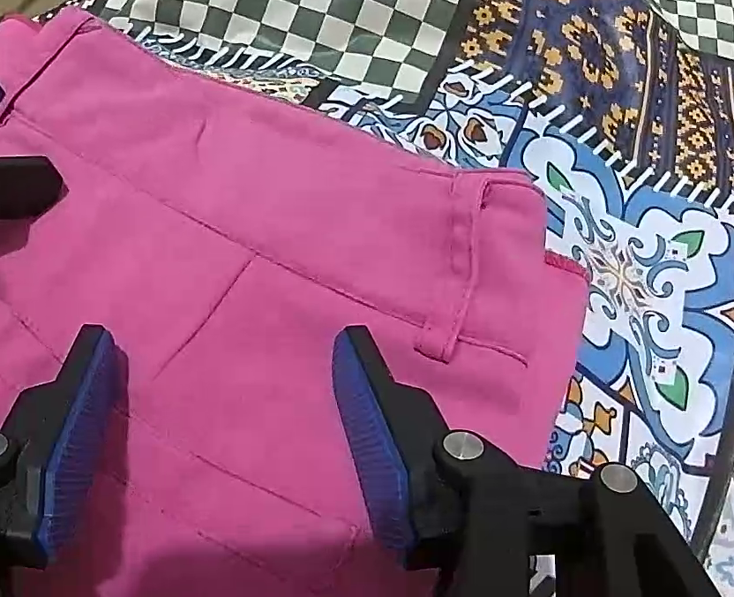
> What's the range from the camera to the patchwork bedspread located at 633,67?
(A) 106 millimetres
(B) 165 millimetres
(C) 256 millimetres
C
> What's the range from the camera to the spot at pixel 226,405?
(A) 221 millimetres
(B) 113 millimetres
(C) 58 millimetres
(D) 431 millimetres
B
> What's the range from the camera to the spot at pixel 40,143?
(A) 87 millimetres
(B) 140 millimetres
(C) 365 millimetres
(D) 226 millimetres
B
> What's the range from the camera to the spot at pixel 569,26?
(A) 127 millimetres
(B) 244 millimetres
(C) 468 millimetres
B
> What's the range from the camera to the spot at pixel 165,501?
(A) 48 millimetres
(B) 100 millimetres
B
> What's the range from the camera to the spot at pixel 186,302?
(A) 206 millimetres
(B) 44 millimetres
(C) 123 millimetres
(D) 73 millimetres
C
